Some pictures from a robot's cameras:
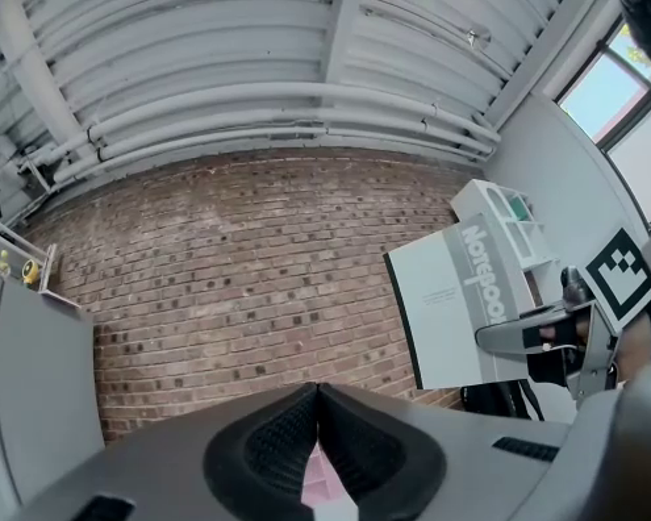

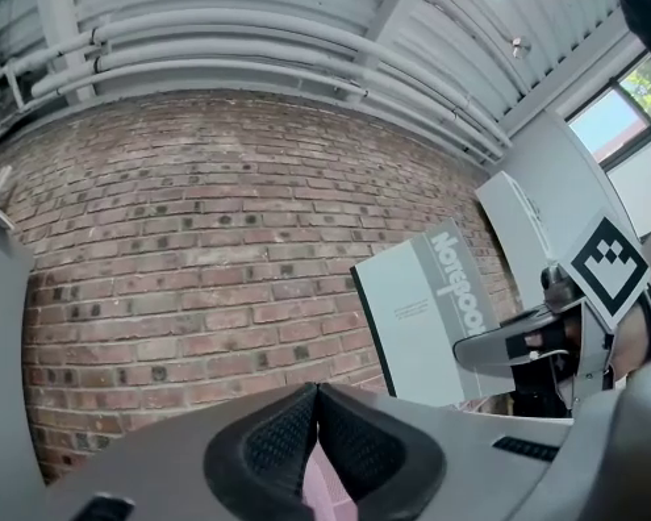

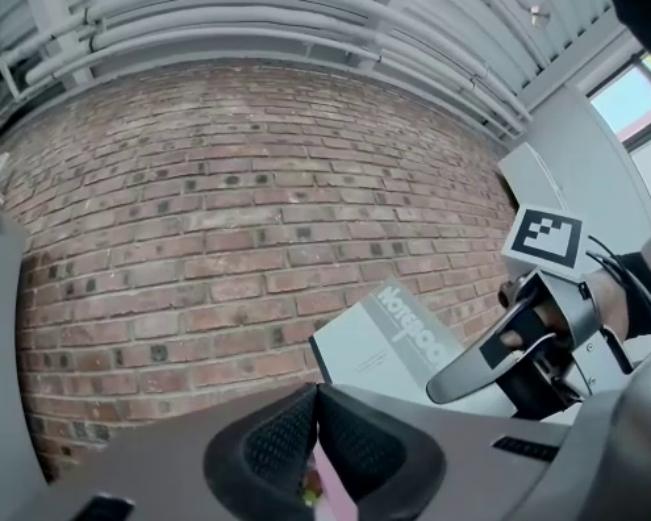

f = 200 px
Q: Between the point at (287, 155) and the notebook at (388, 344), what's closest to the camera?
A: the notebook at (388, 344)
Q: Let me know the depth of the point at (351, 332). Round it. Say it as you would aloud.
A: twenty-two centimetres
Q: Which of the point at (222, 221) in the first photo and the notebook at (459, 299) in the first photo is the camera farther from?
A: the point at (222, 221) in the first photo
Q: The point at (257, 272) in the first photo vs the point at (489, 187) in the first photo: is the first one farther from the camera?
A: no
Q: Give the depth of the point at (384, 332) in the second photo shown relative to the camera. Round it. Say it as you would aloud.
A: twenty-three centimetres
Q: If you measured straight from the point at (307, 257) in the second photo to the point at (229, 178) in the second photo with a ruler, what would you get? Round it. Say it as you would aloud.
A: forty centimetres
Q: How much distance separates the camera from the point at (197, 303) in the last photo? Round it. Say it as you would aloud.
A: thirty-seven centimetres
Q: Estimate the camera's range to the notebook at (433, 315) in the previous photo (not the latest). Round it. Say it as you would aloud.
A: twenty centimetres
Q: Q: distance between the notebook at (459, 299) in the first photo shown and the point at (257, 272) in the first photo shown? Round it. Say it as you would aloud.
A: eighty-five centimetres
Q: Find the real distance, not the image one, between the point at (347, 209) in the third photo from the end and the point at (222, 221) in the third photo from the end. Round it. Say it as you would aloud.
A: seventy-two centimetres
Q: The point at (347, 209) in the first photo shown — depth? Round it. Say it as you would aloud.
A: one hundred twenty centimetres
